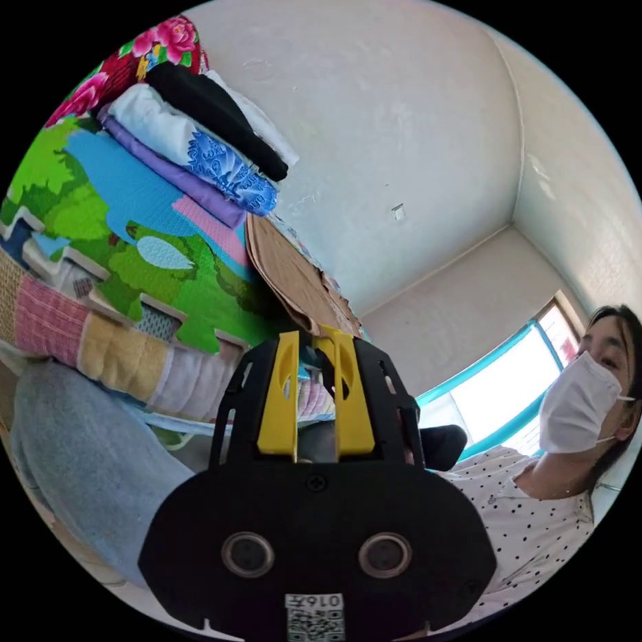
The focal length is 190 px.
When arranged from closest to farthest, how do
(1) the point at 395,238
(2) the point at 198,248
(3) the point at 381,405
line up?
(3) the point at 381,405 < (2) the point at 198,248 < (1) the point at 395,238

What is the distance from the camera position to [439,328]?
178.8cm

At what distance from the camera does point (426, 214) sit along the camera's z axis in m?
1.338

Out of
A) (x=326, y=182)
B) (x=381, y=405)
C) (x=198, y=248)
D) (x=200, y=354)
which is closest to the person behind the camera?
(x=381, y=405)

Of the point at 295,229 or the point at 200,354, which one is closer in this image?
the point at 200,354

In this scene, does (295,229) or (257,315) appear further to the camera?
(295,229)

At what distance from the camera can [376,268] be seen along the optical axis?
177.0 cm

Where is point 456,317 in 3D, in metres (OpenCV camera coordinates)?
(1.418, -0.046, 1.727)

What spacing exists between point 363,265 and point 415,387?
129.9 centimetres

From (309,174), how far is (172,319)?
1174mm

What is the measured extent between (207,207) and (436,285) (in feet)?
7.325

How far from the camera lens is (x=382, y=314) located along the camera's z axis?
2.122 m

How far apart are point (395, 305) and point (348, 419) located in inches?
86.05

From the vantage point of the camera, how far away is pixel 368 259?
5.369ft

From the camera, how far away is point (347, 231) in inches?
52.87

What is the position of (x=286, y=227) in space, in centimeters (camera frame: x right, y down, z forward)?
(-21.9, -59.6, 113.8)

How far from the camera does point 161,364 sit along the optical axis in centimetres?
13.7

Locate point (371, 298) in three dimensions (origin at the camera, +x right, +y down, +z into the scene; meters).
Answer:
(0.580, -0.263, 2.142)

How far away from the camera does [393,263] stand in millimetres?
1771

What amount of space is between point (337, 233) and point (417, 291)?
122.1cm

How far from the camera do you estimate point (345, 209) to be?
46.92 inches

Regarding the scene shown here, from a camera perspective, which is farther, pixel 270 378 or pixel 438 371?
pixel 438 371

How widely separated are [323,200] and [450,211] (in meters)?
1.192
